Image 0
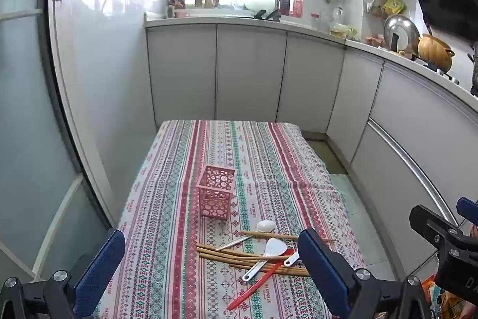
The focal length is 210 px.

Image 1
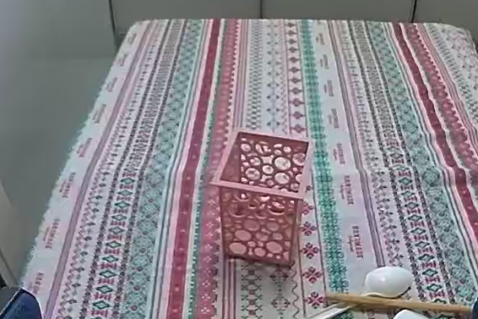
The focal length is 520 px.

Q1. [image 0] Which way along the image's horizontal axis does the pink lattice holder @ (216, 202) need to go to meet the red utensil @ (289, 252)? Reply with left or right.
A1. Right

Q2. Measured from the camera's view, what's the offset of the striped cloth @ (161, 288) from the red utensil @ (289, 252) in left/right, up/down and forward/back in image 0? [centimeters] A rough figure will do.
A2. 27 cm to the left; 5 cm down; 6 cm back

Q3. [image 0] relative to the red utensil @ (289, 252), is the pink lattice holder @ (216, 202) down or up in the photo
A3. Up

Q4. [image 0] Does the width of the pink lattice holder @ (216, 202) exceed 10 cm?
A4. No

